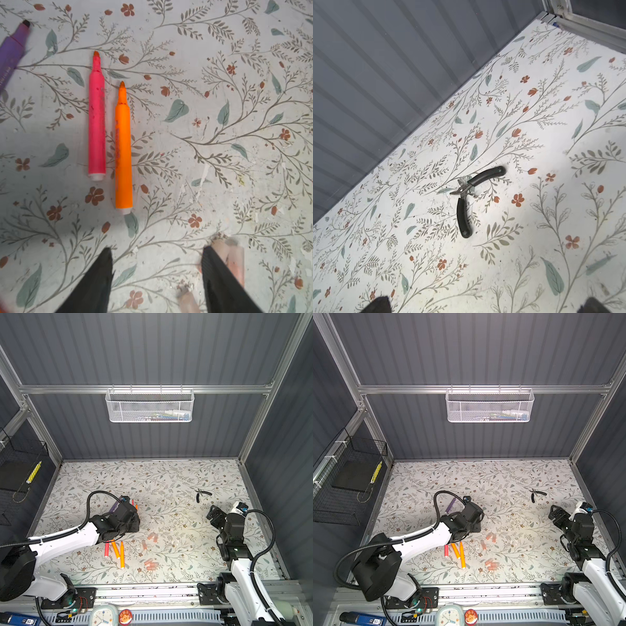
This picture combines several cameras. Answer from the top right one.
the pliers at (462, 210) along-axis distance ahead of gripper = 18.8 centimetres.
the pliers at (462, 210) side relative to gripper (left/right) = Left.
